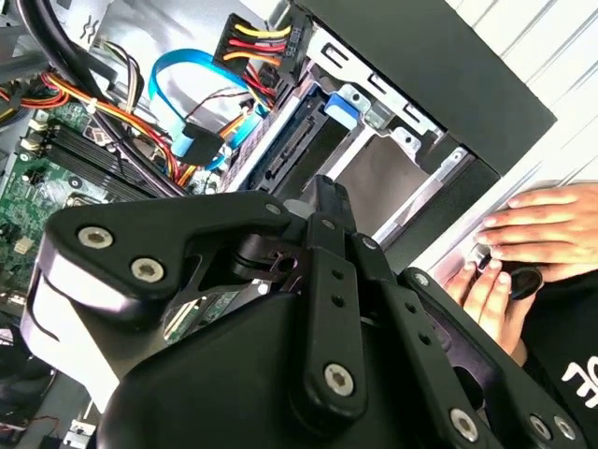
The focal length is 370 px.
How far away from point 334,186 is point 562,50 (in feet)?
0.99

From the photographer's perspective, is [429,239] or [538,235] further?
[538,235]

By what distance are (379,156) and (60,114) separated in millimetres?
266

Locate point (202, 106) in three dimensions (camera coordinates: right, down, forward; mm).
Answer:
(-85, -102, 325)

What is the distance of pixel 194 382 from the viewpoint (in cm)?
6.0

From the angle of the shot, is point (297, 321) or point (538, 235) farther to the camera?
point (538, 235)

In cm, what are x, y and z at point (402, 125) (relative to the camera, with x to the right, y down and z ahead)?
(5.2, -4.8, 18.4)

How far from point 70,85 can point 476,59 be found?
0.727 ft

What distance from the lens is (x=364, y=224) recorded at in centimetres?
26.6

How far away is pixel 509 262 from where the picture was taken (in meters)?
0.40

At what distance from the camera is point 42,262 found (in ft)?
0.22

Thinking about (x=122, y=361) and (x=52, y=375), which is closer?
(x=122, y=361)

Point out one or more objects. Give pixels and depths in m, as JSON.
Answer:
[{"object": "disk", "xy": [297, 140], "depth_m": 0.190}]

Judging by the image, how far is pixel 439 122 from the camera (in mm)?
169

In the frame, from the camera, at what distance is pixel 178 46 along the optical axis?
300mm

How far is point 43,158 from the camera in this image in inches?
12.71

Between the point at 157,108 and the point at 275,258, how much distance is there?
0.08 m

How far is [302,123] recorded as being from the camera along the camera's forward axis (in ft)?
0.62
